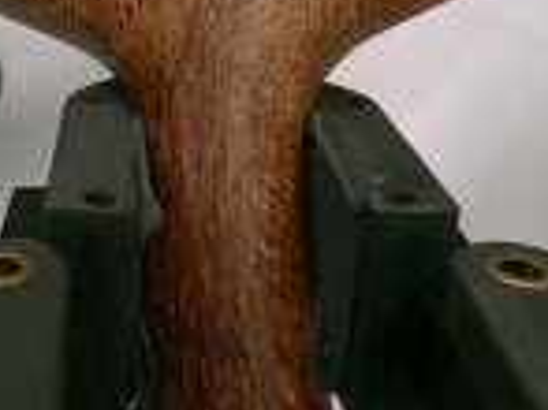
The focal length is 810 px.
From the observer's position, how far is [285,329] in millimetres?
85

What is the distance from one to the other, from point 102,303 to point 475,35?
0.28 meters

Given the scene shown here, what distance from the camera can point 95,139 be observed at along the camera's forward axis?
0.09 m

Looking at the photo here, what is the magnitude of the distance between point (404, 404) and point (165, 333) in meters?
0.03

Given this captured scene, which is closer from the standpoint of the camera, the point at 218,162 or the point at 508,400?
the point at 508,400

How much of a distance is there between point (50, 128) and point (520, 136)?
165 mm

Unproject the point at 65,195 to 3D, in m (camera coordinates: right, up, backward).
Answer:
(-0.021, 0.001, -0.078)

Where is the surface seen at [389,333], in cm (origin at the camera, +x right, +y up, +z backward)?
(1.1, -1.2, -8.1)

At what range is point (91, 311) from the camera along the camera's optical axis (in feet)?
0.25

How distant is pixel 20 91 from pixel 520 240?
7.08 inches

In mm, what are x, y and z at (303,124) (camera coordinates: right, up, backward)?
(3, 9, -95)

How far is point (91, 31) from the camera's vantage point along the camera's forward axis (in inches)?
3.74

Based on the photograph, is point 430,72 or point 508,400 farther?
point 430,72

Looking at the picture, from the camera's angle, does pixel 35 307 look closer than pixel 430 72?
Yes

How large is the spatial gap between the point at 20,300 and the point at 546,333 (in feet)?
0.14

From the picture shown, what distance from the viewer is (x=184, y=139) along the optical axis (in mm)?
92

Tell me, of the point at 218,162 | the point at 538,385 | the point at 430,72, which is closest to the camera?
the point at 538,385

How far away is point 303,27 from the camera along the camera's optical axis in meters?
0.09

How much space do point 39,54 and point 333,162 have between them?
0.25 m

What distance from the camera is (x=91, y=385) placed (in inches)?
3.13

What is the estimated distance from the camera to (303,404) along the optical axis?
0.08 meters

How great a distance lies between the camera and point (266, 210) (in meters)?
0.09

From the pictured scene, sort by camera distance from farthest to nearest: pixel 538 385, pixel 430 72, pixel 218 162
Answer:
pixel 430 72
pixel 218 162
pixel 538 385
